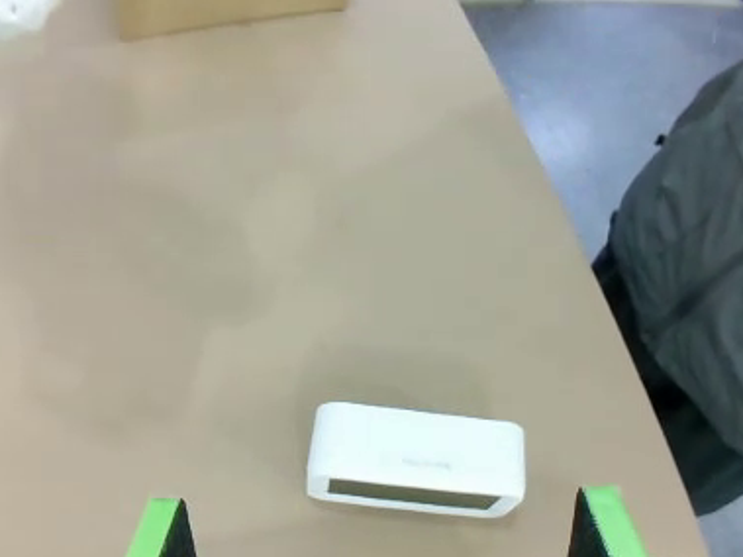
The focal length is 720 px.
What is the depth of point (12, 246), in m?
0.548
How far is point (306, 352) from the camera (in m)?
0.529
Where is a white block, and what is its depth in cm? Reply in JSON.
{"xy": [416, 459], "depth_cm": 42.3}
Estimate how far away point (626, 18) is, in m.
2.241
